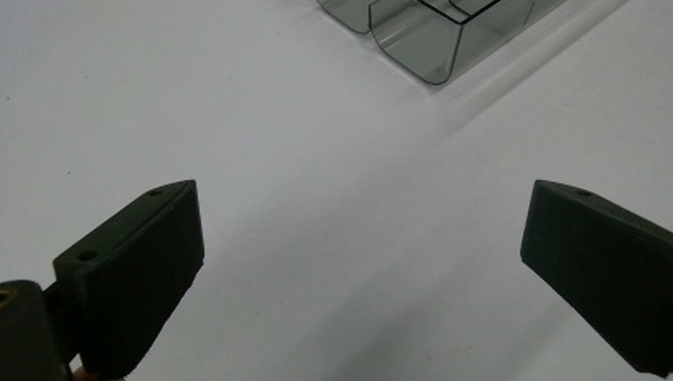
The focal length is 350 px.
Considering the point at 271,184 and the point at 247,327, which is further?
the point at 271,184

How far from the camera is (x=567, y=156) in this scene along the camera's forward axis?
165mm

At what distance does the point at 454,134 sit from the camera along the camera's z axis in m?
0.177

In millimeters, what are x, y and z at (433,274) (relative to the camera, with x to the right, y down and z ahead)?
(40, 35, 145)

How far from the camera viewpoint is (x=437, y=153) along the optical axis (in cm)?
17.3

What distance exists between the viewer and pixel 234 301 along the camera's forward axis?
0.148m

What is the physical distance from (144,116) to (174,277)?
6.22 inches

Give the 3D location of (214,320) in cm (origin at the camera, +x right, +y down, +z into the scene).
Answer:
(-5.0, 5.4, 14.4)

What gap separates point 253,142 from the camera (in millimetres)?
188

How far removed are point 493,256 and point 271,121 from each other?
13.0 cm

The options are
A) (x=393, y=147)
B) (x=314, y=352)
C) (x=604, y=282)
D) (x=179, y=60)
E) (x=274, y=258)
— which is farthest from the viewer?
(x=179, y=60)

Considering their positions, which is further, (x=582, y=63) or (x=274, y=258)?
(x=582, y=63)

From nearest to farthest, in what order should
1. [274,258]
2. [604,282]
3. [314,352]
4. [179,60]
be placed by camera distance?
1. [604,282]
2. [314,352]
3. [274,258]
4. [179,60]

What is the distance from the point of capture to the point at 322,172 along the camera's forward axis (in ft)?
0.570

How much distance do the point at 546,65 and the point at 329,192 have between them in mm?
142

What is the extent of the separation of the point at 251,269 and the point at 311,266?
2.6 cm

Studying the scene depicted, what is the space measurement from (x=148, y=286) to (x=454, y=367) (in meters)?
0.110

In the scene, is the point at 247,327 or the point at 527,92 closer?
the point at 247,327

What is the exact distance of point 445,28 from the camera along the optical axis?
0.515 feet

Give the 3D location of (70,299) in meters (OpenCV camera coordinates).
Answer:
(-0.045, 0.019, 0.059)

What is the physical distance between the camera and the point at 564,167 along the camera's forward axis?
0.163 meters

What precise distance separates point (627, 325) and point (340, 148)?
0.133m

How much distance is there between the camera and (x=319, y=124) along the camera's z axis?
0.189 meters
